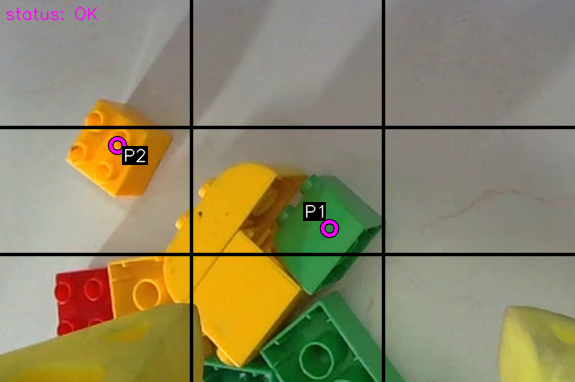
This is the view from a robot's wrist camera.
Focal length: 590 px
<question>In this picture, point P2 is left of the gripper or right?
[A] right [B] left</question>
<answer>B</answer>
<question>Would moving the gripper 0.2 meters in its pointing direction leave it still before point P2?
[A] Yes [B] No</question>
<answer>B</answer>
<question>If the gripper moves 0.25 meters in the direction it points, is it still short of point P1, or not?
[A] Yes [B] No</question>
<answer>B</answer>
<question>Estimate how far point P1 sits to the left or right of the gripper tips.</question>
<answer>0.007 meters to the left</answer>
